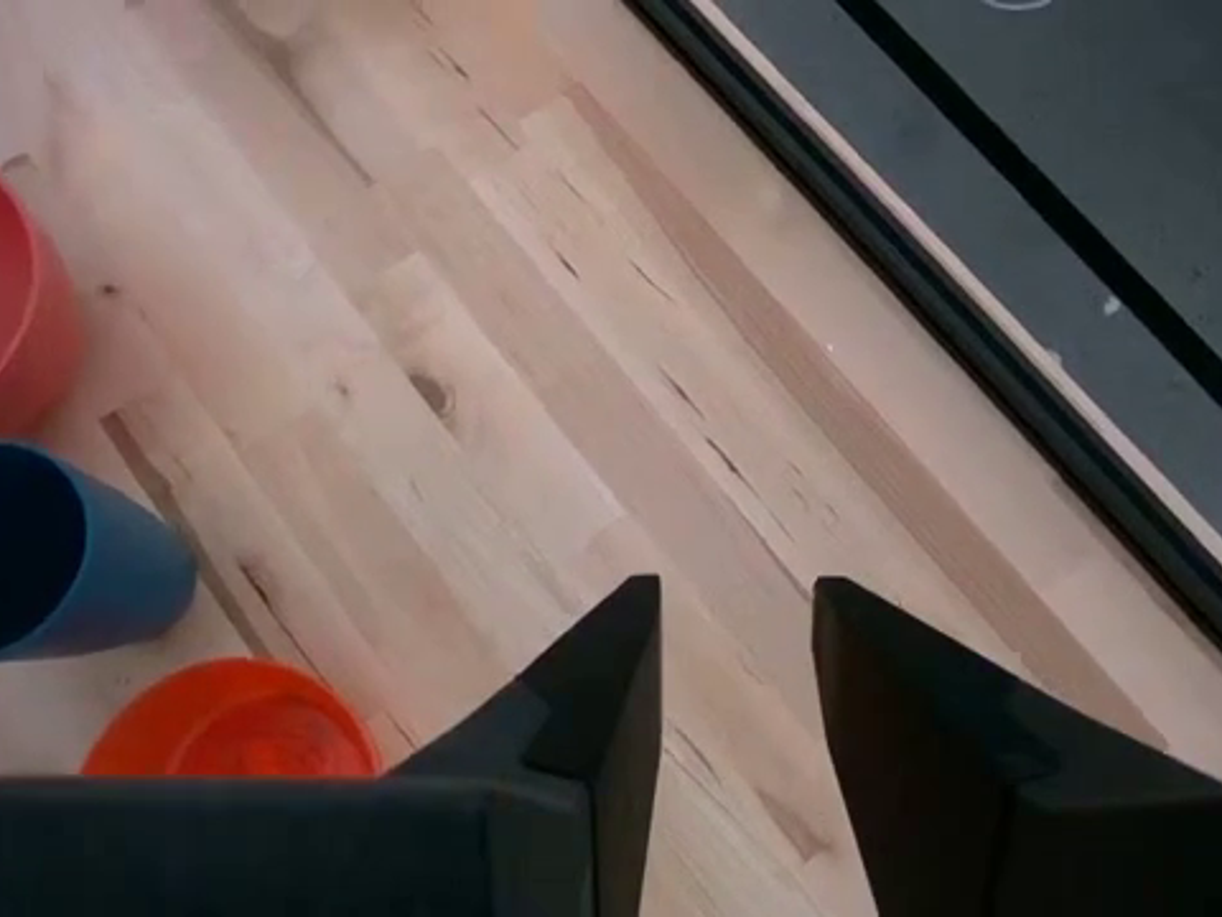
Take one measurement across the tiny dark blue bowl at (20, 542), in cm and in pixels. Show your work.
Actual size ≈ 7.8 cm
Edges: (11, 445), (31, 658)
Size in the image = √((31 − 11)² + (658 − 445)²) = 214 px
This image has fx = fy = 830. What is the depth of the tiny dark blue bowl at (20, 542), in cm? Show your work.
Distance = focal length × actual size ÷ size in the image = 830 × 7.8 ÷ 214 = 30.3 cm
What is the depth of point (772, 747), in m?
0.374
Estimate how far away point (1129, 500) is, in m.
0.397
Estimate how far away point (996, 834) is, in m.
0.061
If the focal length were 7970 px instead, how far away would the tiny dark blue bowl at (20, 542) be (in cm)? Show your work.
Distance = focal length × actual size ÷ size in the image = 7970 × 7.8 ÷ 214 = 290.5 cm
